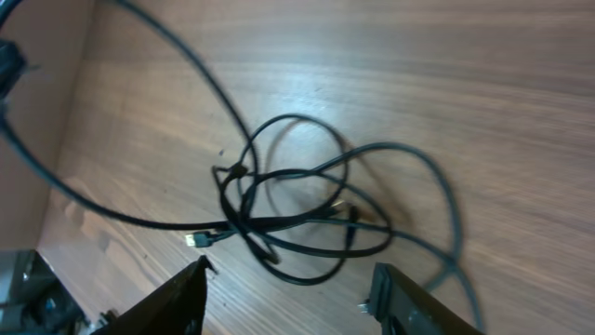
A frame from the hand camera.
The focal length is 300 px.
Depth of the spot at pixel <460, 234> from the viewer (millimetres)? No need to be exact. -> 269 millimeters.
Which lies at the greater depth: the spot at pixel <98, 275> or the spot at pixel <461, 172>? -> The spot at pixel <98, 275>.
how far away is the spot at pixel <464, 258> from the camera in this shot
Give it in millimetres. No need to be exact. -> 266 millimeters.
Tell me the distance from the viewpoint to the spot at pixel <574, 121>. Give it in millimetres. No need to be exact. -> 236 millimeters.
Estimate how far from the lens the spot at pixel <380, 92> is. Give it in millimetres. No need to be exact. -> 323 millimeters.
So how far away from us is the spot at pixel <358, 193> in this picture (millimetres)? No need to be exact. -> 325 millimeters.
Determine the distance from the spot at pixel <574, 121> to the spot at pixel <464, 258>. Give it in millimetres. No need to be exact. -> 140 millimeters.
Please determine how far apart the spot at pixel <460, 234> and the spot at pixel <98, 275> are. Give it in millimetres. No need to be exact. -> 656 millimeters.
